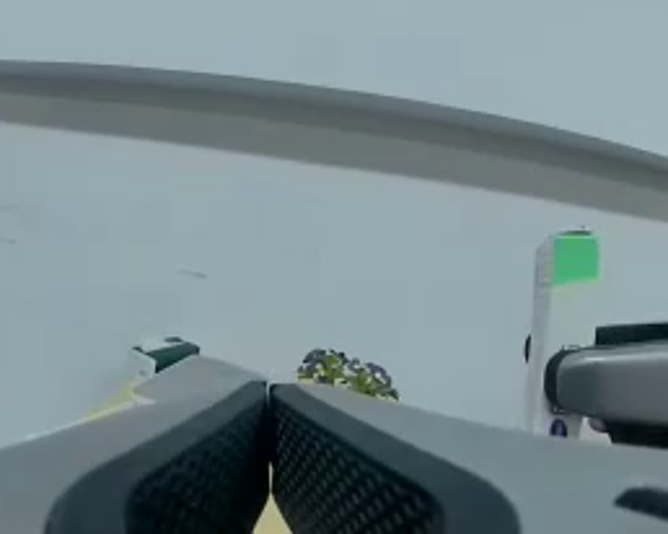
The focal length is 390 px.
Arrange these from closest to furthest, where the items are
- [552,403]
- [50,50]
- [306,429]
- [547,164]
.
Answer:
[306,429]
[552,403]
[50,50]
[547,164]

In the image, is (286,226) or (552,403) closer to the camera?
(552,403)

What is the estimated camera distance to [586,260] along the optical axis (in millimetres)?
159

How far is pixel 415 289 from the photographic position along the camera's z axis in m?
1.040

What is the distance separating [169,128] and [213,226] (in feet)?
0.962

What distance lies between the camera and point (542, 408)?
16.1cm

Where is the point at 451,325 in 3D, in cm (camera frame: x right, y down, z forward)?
(31.4, 15.8, 106.2)

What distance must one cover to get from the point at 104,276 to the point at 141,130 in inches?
16.32

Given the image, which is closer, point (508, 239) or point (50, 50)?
point (50, 50)

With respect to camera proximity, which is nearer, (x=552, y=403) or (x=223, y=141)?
(x=552, y=403)

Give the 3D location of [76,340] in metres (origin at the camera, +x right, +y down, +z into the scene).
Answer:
(-0.713, 0.235, 0.963)

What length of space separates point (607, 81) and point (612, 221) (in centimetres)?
41.5

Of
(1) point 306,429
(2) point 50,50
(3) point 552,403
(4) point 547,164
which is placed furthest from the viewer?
(4) point 547,164

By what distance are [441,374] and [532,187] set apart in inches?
22.06

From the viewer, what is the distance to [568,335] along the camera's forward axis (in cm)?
16.2

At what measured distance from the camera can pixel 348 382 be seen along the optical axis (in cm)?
85.8

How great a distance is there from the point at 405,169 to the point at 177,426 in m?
0.988

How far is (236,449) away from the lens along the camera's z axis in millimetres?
91

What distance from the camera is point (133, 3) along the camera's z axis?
72.6 centimetres

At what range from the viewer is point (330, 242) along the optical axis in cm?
100.2

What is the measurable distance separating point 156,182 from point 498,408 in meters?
1.134

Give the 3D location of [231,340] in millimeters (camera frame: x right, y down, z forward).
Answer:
(-262, 199, 1006)

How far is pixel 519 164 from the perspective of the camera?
1.033 metres
